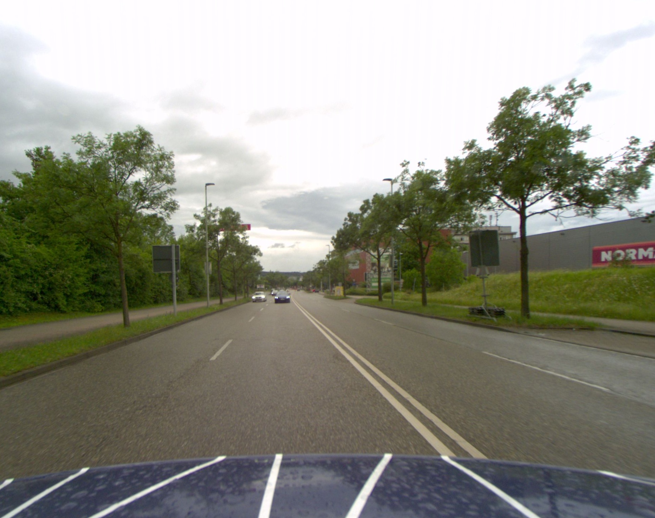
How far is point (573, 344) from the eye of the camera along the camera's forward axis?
10706mm

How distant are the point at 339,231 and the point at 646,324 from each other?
70.6 feet

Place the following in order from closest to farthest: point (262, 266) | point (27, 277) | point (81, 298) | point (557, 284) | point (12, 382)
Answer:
point (12, 382), point (27, 277), point (81, 298), point (557, 284), point (262, 266)

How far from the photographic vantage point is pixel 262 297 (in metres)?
44.5

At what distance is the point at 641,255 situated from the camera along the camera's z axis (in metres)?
57.3

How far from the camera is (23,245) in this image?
15.7 metres

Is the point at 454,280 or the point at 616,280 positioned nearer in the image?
the point at 616,280

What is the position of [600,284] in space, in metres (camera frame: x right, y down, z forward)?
(14.78, 1.60, 20.38)

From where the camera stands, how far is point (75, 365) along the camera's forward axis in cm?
664

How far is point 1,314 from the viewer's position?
13.8 metres

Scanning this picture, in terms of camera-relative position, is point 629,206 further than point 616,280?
No

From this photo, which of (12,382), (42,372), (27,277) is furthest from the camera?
(27,277)

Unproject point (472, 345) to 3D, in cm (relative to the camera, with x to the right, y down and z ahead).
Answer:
(419, 263, 1016)

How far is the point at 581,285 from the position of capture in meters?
21.9

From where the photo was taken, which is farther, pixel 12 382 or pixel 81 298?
pixel 81 298

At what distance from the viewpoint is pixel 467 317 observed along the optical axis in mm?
16316

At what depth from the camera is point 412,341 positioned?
1062 centimetres

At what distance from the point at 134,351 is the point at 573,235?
78.2m

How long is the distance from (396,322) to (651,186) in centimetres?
977

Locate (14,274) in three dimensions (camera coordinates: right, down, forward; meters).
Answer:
(-16.43, 0.75, 14.62)

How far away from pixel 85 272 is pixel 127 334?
42.1 feet

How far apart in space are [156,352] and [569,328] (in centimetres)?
1391

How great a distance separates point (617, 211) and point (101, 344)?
1629 cm
